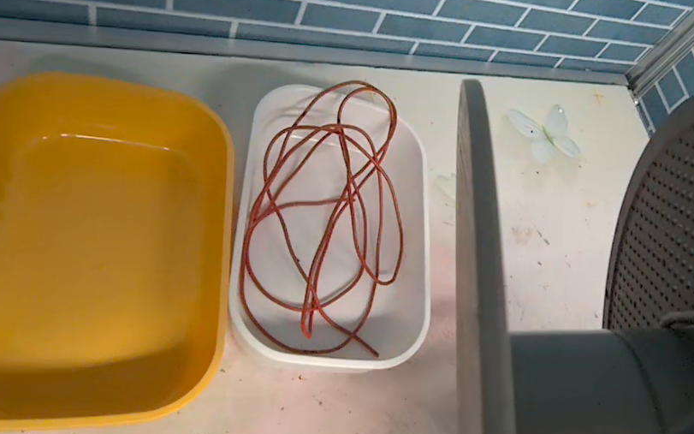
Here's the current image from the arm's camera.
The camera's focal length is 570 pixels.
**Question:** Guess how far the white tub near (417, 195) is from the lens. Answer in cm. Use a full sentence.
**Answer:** In this image, the depth of the white tub near (417, 195) is roughly 56.5 centimetres.

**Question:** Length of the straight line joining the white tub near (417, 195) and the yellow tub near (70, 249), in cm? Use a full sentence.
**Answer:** The white tub near (417, 195) and the yellow tub near (70, 249) are 28.2 centimetres apart.

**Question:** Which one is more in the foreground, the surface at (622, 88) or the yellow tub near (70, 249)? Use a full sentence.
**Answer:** Checking the surface at (622, 88) against the yellow tub near (70, 249), the one with less depth is the yellow tub near (70, 249).

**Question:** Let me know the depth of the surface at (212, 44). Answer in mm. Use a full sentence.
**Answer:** Along the camera's viewing axis, the surface at (212, 44) is 656 millimetres out.

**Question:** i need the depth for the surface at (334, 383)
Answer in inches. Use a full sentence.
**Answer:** The distance from the camera to the surface at (334, 383) is 20.6 inches.

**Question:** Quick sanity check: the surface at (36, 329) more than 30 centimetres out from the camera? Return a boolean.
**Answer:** True

